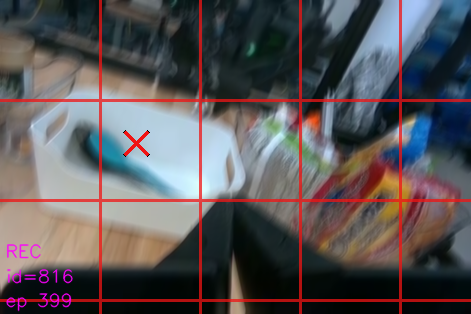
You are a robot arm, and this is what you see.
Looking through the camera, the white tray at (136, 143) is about 0.386 m away.
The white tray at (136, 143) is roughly 0.192 m across.
